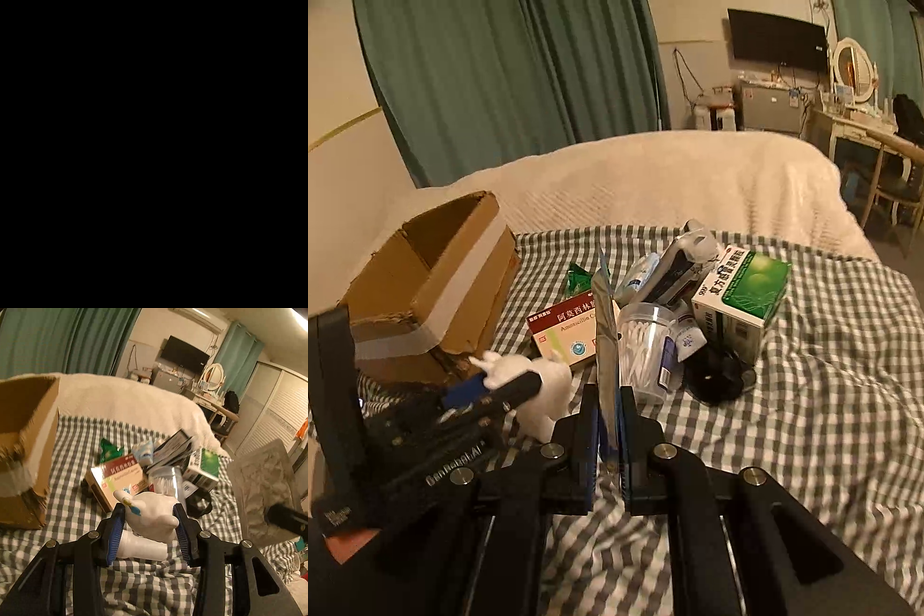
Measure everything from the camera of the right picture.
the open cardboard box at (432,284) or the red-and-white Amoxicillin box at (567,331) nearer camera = open cardboard box
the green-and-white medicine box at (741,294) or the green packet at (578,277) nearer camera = green-and-white medicine box
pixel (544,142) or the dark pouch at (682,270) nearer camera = dark pouch at (682,270)
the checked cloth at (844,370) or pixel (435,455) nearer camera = pixel (435,455)
